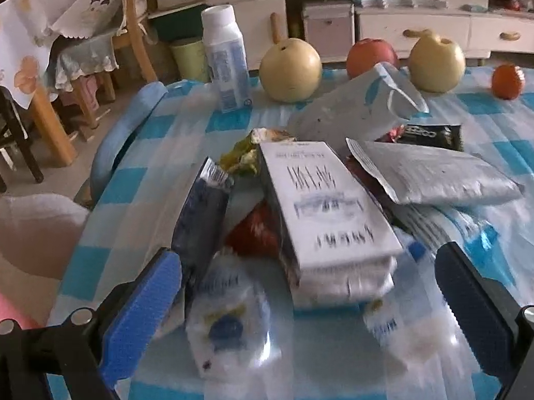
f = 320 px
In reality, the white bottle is 1.8 inches wide.
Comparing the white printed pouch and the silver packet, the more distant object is the silver packet.
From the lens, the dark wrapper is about 8.3 inches away.
